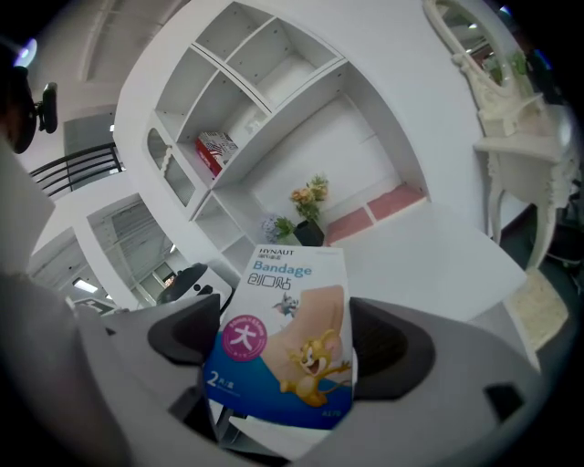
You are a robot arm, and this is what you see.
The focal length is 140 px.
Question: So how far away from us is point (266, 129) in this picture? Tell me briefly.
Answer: The camera is 41.6 cm from point (266, 129).

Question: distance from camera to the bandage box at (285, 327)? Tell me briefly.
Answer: About 7.4 cm from the camera.

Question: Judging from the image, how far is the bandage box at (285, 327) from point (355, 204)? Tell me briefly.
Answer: Roughly 67.8 cm.

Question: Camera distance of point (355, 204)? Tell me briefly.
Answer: It's roughly 62.5 cm from the lens.

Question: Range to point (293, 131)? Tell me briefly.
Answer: It's roughly 56.0 cm from the lens.

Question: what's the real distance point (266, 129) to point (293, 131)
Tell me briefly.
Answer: That's roughly 20.8 cm.

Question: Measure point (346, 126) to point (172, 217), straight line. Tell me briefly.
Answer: Approximately 163.5 cm.

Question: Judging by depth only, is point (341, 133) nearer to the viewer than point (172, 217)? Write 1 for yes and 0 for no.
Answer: 1

